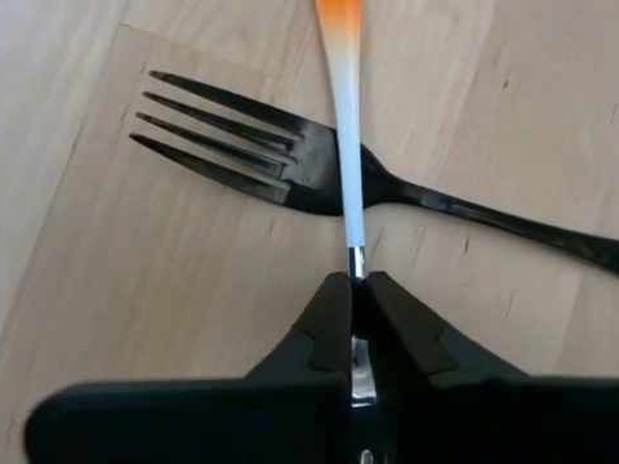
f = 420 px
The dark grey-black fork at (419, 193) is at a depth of 102 mm.
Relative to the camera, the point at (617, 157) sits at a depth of 107 mm.
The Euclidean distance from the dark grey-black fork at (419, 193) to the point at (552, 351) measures 53 mm.
